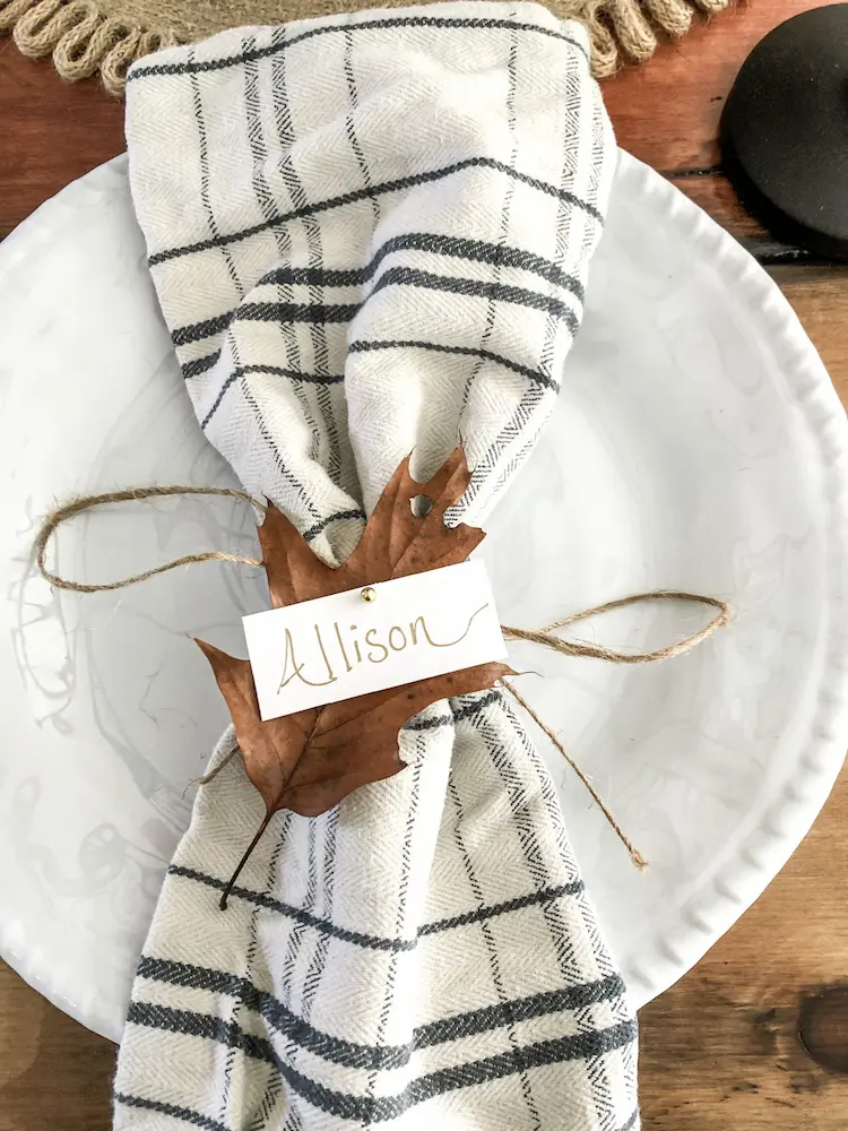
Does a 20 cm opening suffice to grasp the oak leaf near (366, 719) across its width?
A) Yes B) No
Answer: A) Yes
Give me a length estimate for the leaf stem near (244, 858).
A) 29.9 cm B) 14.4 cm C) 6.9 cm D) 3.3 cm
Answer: D) 3.3 cm
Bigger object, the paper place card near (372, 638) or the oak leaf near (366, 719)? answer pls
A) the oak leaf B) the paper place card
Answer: A) the oak leaf
